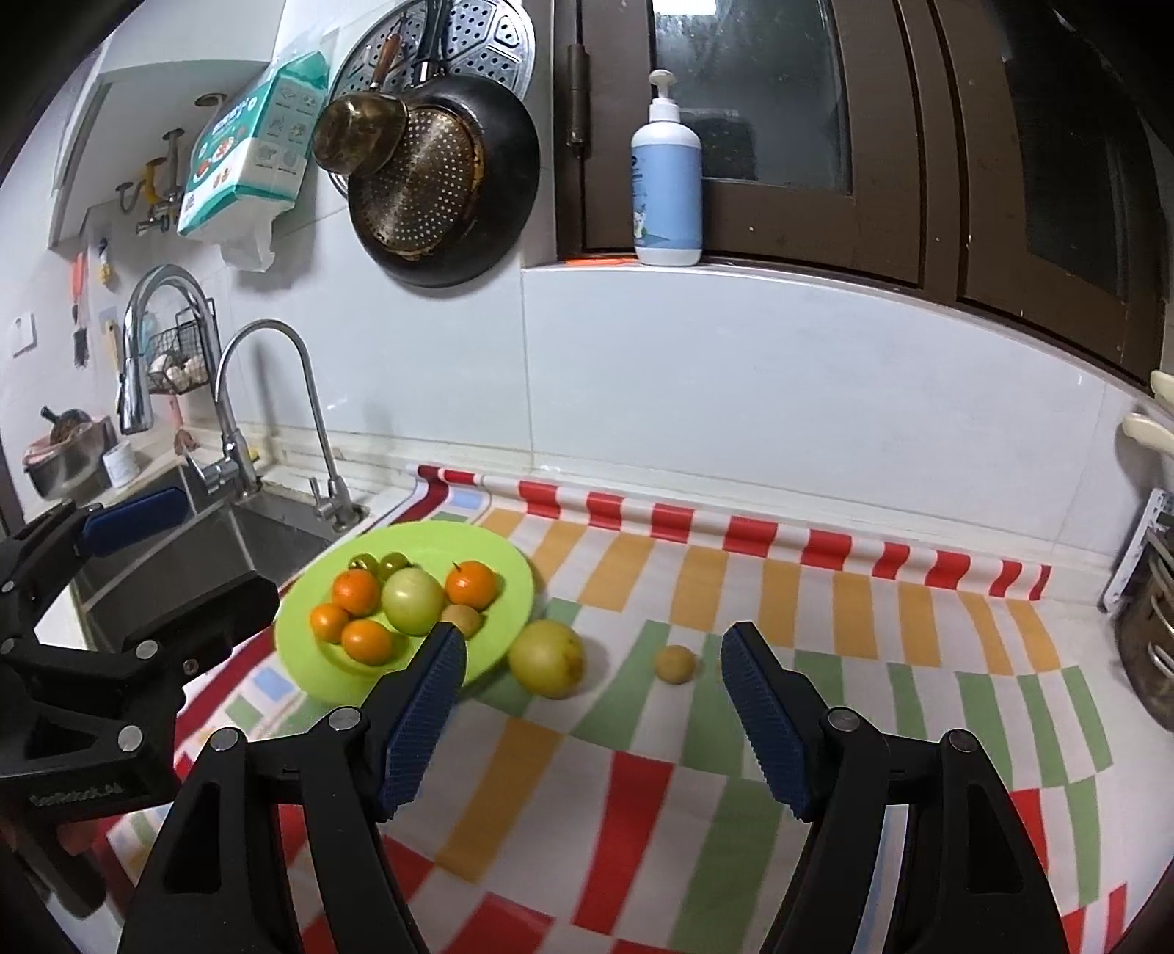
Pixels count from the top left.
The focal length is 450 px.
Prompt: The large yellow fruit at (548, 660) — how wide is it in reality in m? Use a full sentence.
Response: The real width of the large yellow fruit at (548, 660) is roughly 0.047 m.

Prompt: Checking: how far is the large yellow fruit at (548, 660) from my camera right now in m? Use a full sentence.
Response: From where the picture was taken, the large yellow fruit at (548, 660) is about 0.260 m away.

